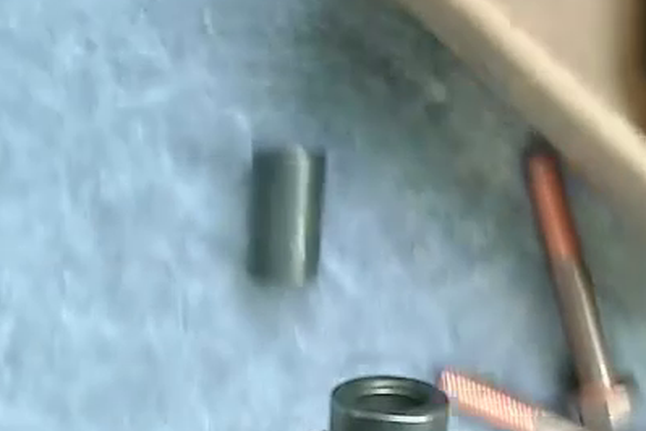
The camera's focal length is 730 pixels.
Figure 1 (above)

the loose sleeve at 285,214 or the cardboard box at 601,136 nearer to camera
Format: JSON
{"value": "cardboard box"}
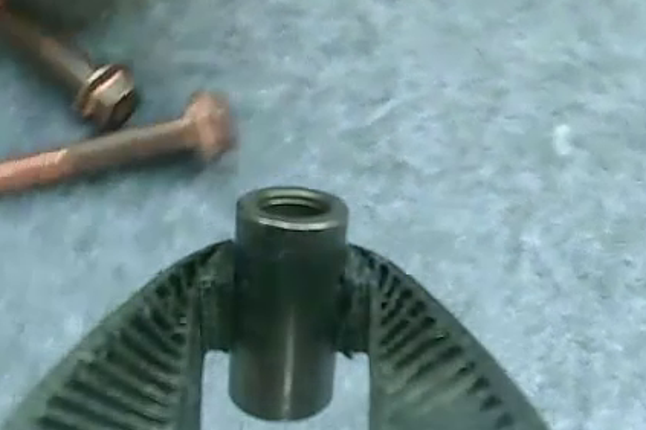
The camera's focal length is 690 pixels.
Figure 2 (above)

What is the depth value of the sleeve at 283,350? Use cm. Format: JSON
{"value_cm": 10.7}
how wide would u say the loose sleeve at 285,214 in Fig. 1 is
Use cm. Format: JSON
{"value_cm": 1.9}
